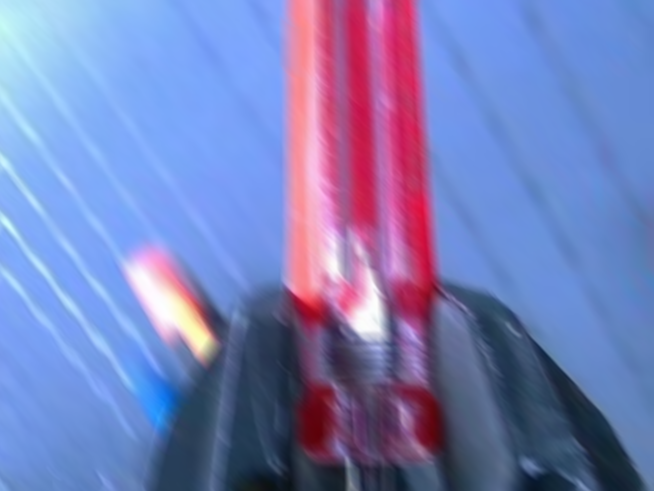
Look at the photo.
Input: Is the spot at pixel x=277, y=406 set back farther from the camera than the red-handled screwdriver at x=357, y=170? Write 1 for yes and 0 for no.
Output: 0
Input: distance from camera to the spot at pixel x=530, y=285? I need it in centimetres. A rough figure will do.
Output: 22 centimeters.
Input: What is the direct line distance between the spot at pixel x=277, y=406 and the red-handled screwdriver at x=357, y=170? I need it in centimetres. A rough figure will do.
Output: 4 centimeters.
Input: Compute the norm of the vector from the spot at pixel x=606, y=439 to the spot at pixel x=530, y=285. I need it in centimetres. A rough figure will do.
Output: 16 centimeters.
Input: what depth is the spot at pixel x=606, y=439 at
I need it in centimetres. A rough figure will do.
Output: 7 centimeters.
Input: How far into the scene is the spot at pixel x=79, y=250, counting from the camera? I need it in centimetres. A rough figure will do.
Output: 30 centimeters.
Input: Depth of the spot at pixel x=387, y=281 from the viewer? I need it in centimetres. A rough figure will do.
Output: 9 centimeters.
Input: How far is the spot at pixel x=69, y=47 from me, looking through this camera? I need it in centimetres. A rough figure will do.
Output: 24 centimeters.
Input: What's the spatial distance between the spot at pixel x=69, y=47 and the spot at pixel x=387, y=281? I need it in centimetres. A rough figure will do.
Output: 20 centimeters.
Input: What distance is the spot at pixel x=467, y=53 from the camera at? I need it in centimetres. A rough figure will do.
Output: 20 centimeters.
